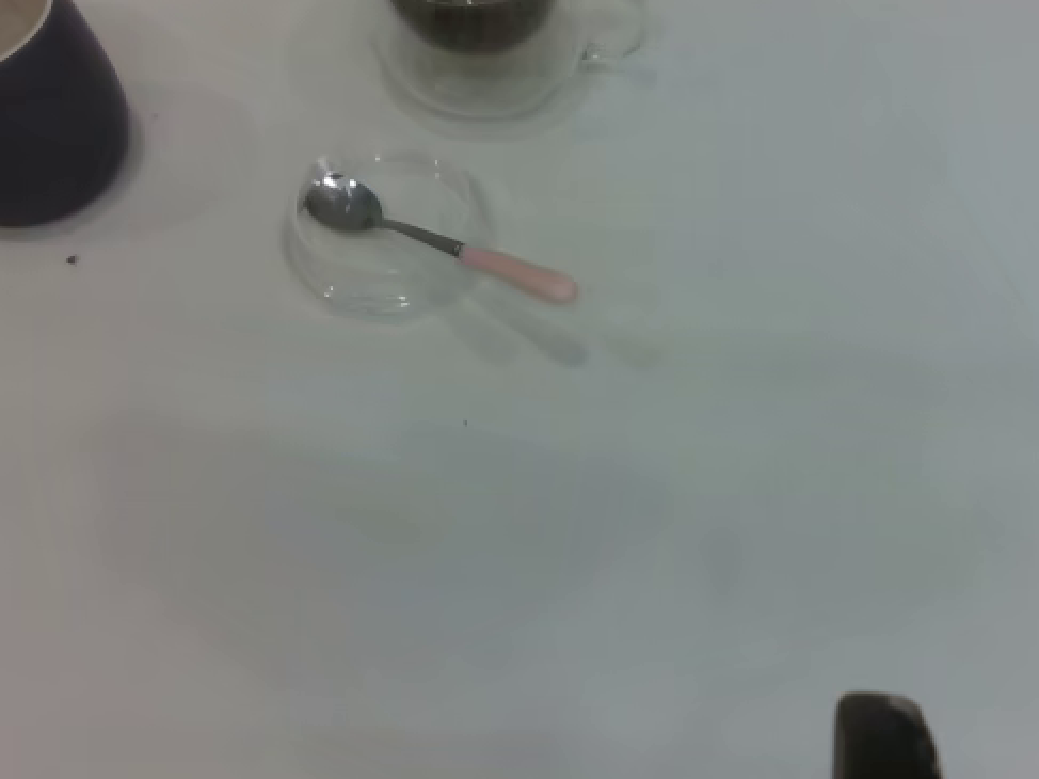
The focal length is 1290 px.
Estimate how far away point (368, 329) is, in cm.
52.3
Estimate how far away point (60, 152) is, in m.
0.53
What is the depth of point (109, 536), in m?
0.48
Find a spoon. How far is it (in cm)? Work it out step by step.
Position in the image: (340, 199)
Edges: (307, 191), (572, 280)
Size in the image = sqrt((572 - 307)^2 + (280 - 191)^2) = 280 px
Actual size: about 12.2 cm
Depth = focal length * actual size / size in the image = 1290 * 12.2 / 280 = 56.2 cm
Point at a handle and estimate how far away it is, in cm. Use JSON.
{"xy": [628, 33], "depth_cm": 60.1}
